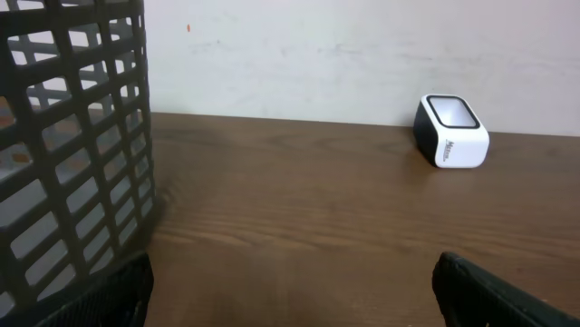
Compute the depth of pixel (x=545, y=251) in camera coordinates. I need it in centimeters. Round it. Close to 34 cm.
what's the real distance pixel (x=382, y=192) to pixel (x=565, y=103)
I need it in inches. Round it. Just about 19 in.
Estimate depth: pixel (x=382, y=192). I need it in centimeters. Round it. I'd estimate 42 cm.
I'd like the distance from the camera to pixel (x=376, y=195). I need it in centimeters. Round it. Close to 41 cm.
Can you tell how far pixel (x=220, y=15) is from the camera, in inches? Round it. Somewhere near 20 in.
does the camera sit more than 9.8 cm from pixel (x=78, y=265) Yes.
